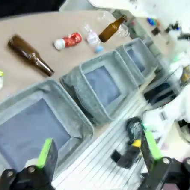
The red can @ (69, 40) is how far from the camera, in metres?
=> 0.60 m
Depth estimate for point (186, 80), please. Report lengths in metres.
=> 1.99 m
Point (48, 188) — depth, in metres?
=> 0.07 m
Range to point (161, 17), in metres?
=> 2.81 m
Please give distance of point (159, 158) from the red can @ (69, 40). Report lengths in metres.
=> 0.59 m
What's the depth to point (153, 17), in metres?
=> 2.26 m
